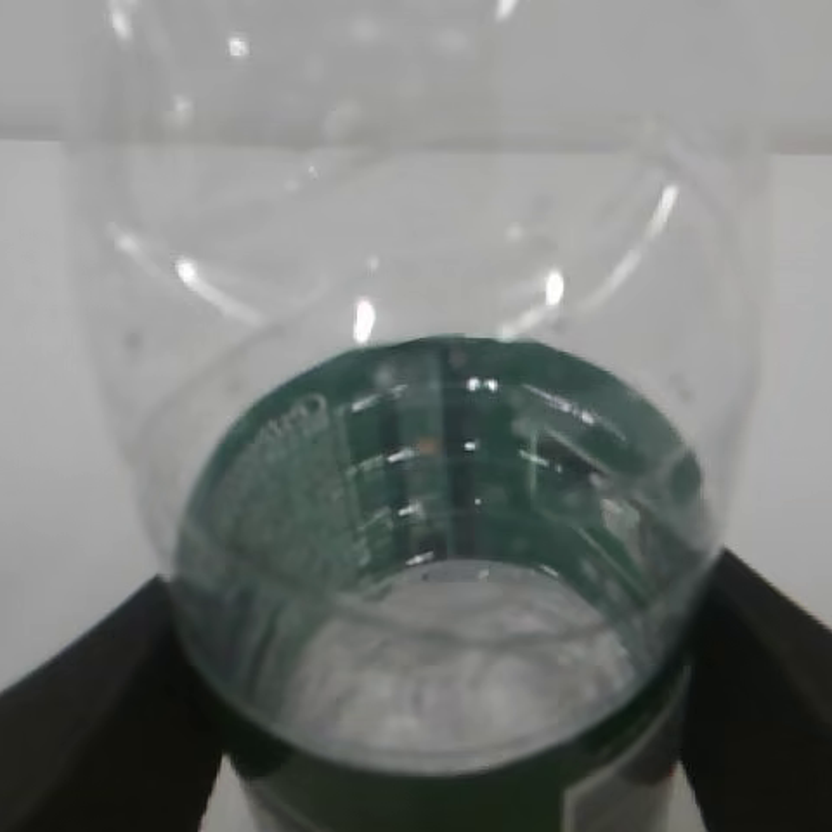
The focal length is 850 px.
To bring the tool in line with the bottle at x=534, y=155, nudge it right.
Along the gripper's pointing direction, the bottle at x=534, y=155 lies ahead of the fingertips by 26.7 cm.
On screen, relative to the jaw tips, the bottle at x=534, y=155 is higher.
